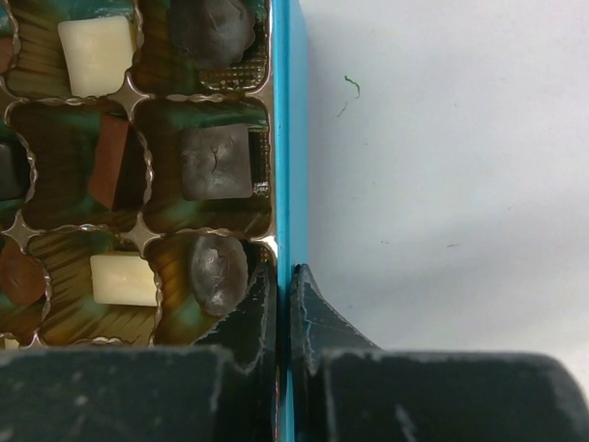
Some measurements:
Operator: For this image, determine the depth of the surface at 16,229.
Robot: About 0.155 m.
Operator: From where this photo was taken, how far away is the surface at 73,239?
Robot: About 0.167 m.
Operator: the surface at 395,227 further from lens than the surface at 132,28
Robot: Yep.
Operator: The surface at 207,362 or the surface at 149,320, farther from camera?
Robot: The surface at 149,320.
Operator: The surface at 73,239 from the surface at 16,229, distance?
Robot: About 0.020 m.
